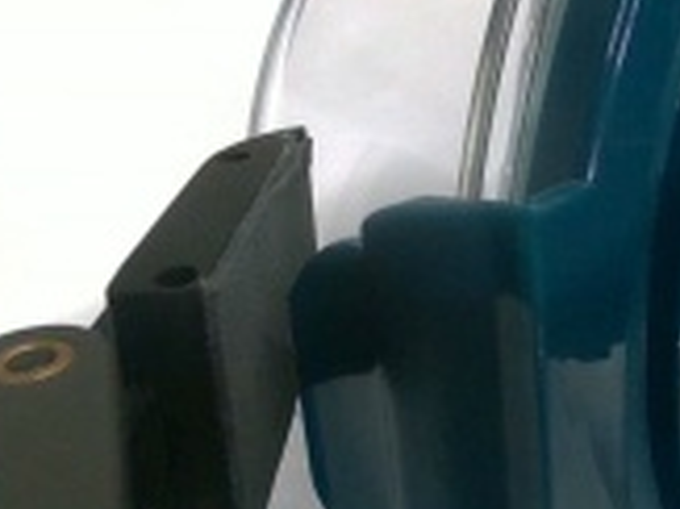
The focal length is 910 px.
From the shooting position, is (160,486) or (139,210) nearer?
(160,486)

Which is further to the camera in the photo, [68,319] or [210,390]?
[68,319]

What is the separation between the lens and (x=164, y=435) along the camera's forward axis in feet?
0.263

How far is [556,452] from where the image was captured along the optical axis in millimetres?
82

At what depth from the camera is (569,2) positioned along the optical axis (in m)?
0.086

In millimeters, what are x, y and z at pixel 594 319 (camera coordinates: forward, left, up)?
(84, -24, -6)

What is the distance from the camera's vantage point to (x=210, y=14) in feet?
0.769

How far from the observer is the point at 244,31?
0.778 feet

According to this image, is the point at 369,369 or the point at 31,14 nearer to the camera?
the point at 369,369

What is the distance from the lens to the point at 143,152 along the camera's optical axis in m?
0.211

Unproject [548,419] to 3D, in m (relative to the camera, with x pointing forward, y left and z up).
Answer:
(0.081, -0.019, -0.015)

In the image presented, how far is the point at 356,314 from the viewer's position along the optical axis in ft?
0.311

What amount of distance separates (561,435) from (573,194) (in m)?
0.022

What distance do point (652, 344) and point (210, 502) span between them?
0.155 ft

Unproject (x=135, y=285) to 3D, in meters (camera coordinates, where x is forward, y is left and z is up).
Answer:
(0.079, 0.017, -0.003)

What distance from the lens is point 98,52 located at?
8.47 inches

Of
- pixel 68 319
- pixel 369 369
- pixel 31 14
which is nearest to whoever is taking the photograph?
pixel 369 369

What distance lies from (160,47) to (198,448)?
6.30 inches

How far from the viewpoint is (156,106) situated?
8.56 inches

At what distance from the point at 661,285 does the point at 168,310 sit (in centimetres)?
5.0

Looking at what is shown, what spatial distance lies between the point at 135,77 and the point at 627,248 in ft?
0.512

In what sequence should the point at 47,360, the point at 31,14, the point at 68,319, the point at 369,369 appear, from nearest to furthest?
the point at 47,360
the point at 369,369
the point at 68,319
the point at 31,14
